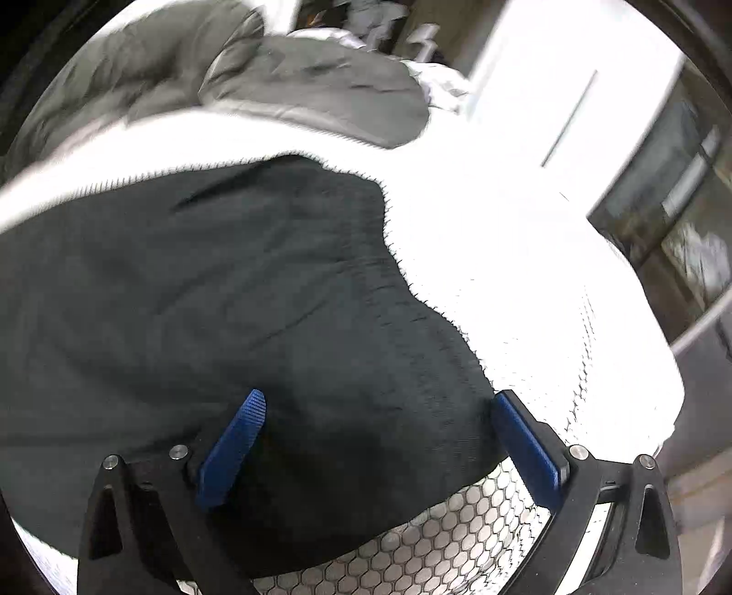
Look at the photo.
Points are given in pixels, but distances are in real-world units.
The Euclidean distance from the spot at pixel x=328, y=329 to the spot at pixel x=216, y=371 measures 6.3cm.
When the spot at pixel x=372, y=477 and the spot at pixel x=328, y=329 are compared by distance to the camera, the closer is the spot at pixel x=372, y=477.
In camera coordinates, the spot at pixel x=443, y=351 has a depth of 13.9cm.
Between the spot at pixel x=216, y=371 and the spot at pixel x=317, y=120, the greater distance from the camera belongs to the spot at pixel x=317, y=120.
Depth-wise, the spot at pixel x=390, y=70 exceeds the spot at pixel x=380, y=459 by 49.8cm.
